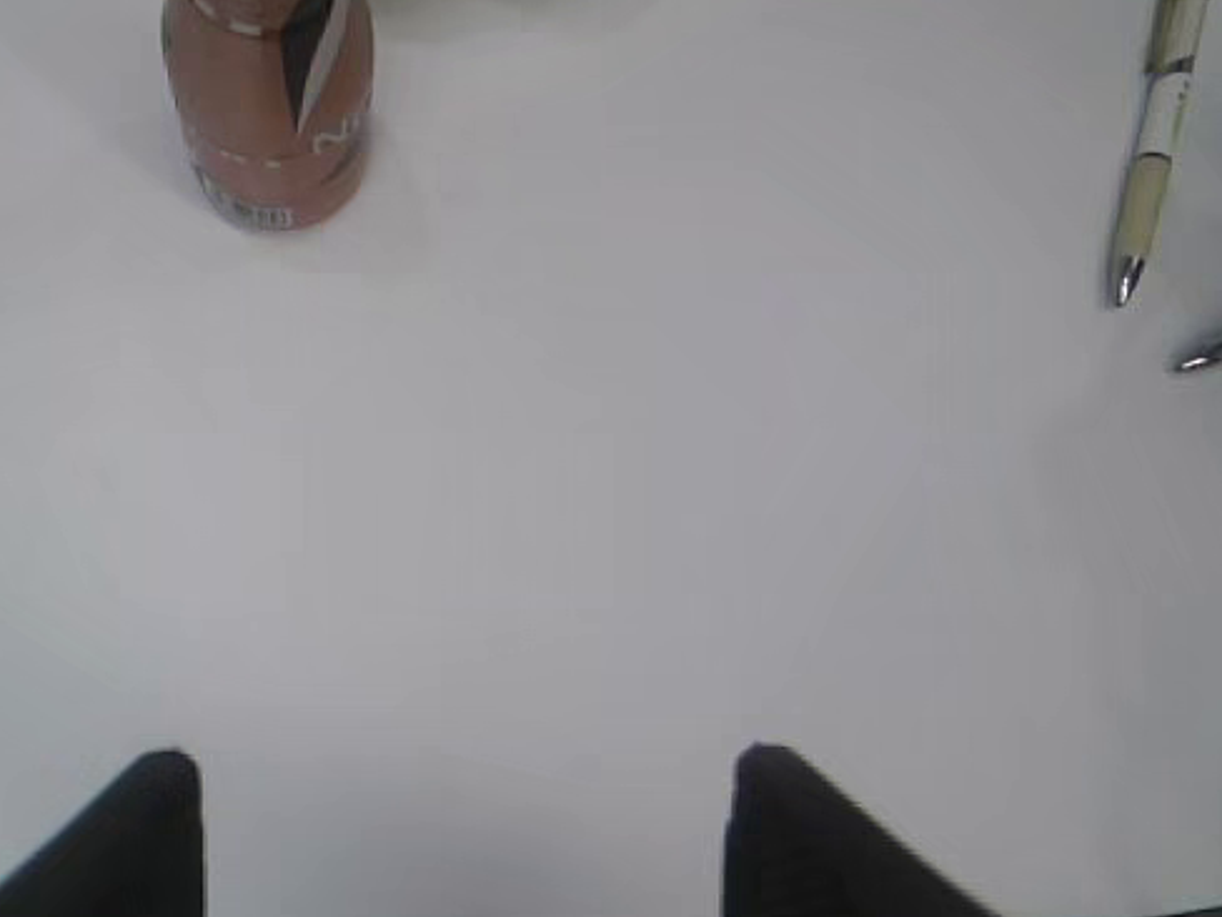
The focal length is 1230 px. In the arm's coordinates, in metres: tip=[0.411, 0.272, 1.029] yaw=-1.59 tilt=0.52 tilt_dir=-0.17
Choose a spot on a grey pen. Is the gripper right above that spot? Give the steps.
Grey pen: pixel (1200, 359)
Where the gripper would land: (378, 742)
Error right in the image ≈ 0.279 m
Error up in the image ≈ 0.129 m
Image right, in the arm's axes = (cos(yaw), sin(yaw)) = (cos(-1.59), sin(-1.59)) = (-0.019, -1.000)
Image up, in the arm's axes = (-sin(yaw), cos(yaw)) = (1.000, -0.019)
Move = error right * image right + error up * image up = 0.279 * (-0.019, -1.000) + 0.129 * (1.000, -0.019) = (0.124, -0.281) m
Goal = tip + move = (0.411, 0.272) + (0.124, -0.281) = (0.535, -0.009) m
Distance to move = sqrt(0.124^2 + (-0.281)^2) = 0.307 m
Lined up (within 0.02 m)? 0.307 >= 0.02, so no
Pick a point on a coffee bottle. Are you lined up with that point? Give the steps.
Coffee bottle: pixel (266, 28)
Where the gripper would land: (378, 742)
Error right in the image ≈ -0.032 m
Error up in the image ≈ 0.172 m
Image right, in the arm's axes = (cos(yaw), sin(yaw)) = (cos(-1.59), sin(-1.59)) = (-0.019, -1.000)
Image up, in the arm's axes = (-sin(yaw), cos(yaw)) = (1.000, -0.019)
Move = error right * image right + error up * image up = -0.032 * (-0.019, -1.000) + 0.172 * (1.000, -0.019) = (0.173, 0.029) m
Goal = tip + move = (0.411, 0.272) + (0.173, 0.029) = (0.584, 0.301) m
Distance to move = sqrt(0.173^2 + 0.029^2) = 0.175 m
Lined up (within 0.02 m)? 0.175 >= 0.02, so no
